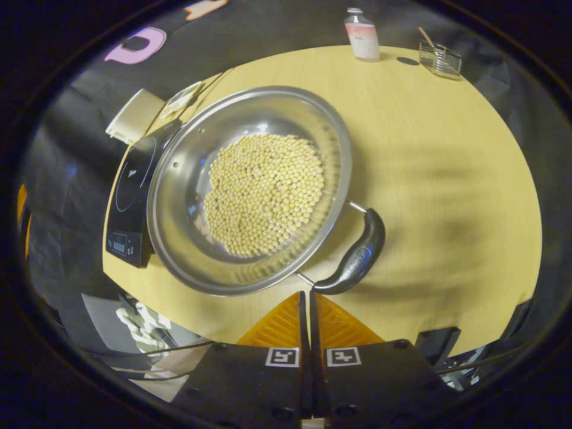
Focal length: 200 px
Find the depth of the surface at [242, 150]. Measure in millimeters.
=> 260 mm
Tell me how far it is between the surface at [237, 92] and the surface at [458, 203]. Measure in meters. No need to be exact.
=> 0.33 m
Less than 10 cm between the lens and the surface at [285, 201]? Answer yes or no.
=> no
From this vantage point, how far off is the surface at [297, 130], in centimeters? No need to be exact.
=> 23 cm
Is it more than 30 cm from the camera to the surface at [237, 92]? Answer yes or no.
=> no
